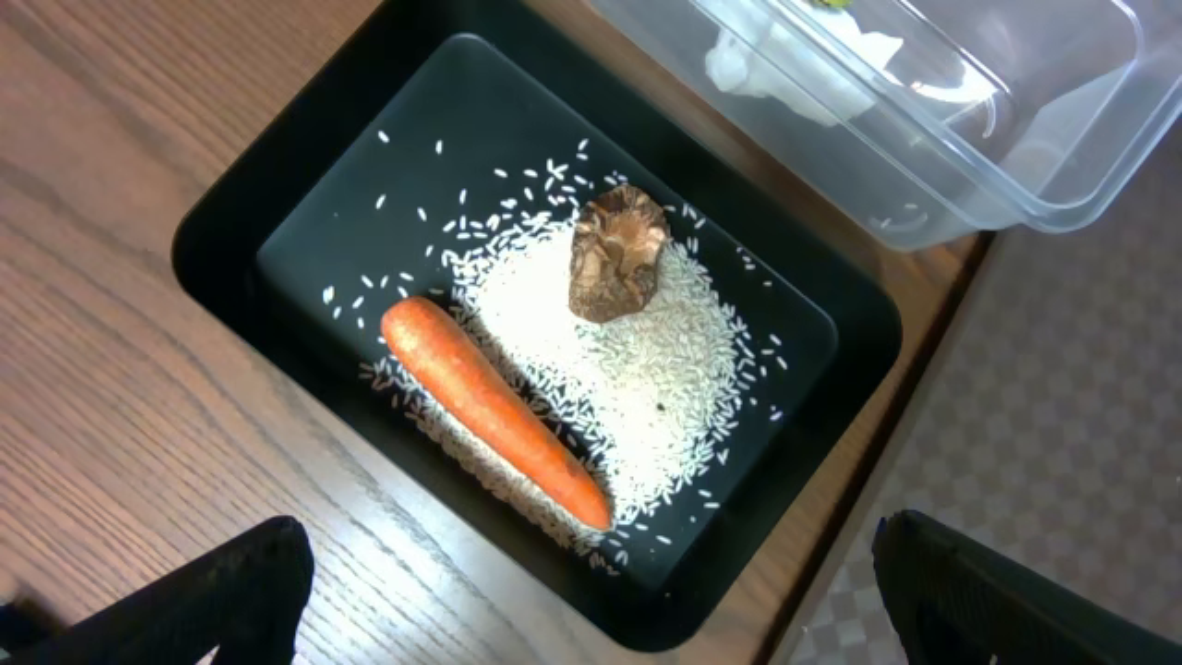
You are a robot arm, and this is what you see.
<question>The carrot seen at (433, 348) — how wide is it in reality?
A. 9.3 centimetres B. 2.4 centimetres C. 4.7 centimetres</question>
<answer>B. 2.4 centimetres</answer>
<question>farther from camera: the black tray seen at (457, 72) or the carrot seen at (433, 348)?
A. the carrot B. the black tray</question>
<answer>B. the black tray</answer>
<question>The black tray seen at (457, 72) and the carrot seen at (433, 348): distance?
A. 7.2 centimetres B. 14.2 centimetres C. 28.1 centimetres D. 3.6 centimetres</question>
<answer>B. 14.2 centimetres</answer>
